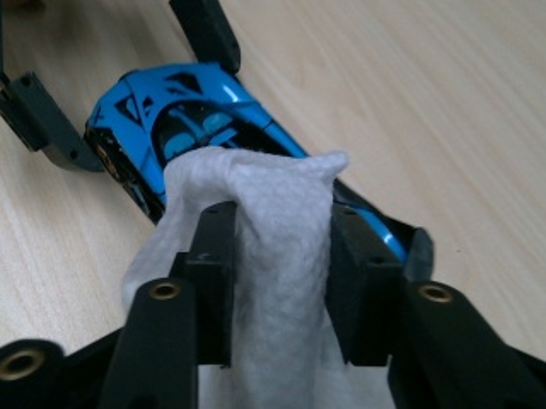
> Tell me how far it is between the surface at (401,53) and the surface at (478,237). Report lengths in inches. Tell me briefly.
Roughly 4.8in.
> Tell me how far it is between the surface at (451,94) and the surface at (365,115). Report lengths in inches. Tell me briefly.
Roughly 2.5in.
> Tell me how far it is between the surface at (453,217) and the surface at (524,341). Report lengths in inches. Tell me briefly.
Roughly 2.4in.
